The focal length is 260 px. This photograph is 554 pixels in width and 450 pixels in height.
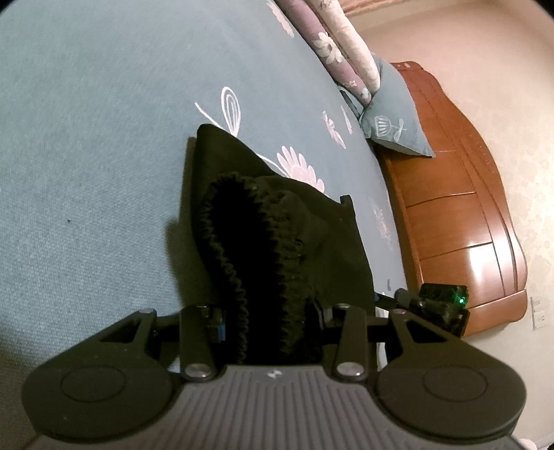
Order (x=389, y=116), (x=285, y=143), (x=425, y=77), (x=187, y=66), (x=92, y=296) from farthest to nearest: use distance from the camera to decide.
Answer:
(x=425, y=77) → (x=389, y=116) → (x=285, y=143) → (x=187, y=66) → (x=92, y=296)

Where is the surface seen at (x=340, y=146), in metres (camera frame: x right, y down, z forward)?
(0.150, -0.199, 0.549)

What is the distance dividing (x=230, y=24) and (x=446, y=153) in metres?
1.26

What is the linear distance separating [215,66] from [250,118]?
0.06m

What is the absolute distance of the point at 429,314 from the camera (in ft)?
0.92

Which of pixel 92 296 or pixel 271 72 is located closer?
pixel 92 296

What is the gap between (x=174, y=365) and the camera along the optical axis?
10.3cm

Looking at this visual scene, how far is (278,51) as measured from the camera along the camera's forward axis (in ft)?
1.28

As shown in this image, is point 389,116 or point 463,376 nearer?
point 463,376

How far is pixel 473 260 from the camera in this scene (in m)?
0.87

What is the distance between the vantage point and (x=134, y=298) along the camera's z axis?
10.2cm

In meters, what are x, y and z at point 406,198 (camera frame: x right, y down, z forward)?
(0.620, -0.167, 1.086)

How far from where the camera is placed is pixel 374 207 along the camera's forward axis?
714 millimetres

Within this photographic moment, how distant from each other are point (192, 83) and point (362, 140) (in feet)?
3.07

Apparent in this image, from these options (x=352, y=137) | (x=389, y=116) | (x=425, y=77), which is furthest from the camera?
(x=425, y=77)

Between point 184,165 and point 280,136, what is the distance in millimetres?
166

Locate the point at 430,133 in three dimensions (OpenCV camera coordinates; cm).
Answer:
(85.1, -55.1, 113.2)

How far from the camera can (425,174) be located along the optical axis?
3.533 feet

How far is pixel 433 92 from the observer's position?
1.22m

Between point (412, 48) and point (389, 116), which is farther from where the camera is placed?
point (412, 48)

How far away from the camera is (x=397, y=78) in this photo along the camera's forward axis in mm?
1078

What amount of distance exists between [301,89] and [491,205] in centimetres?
111.7

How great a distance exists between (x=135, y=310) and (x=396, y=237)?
43.23 inches
